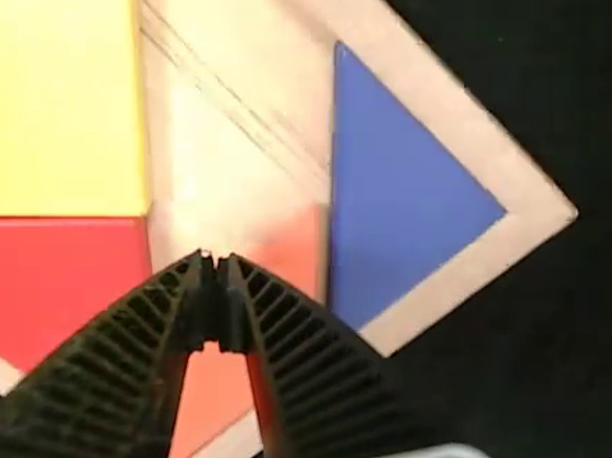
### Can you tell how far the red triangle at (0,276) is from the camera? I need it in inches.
5.3 in

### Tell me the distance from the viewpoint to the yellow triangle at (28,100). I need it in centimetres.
11.6 cm

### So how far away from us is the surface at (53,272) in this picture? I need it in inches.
5.3 in

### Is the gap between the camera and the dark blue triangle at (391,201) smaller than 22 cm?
yes

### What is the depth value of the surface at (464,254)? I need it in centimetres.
14.0 cm

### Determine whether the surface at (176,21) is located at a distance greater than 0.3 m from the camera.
no

